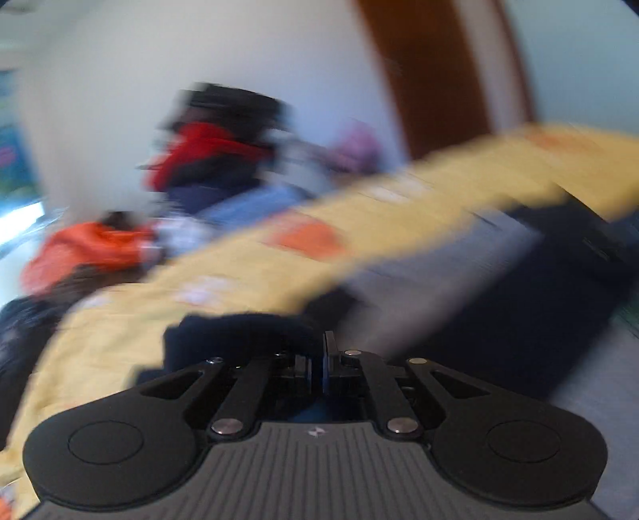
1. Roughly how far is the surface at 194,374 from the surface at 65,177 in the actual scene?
around 282.8 centimeters
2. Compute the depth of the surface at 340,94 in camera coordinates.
around 190.0 centimeters
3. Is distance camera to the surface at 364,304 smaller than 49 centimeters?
yes
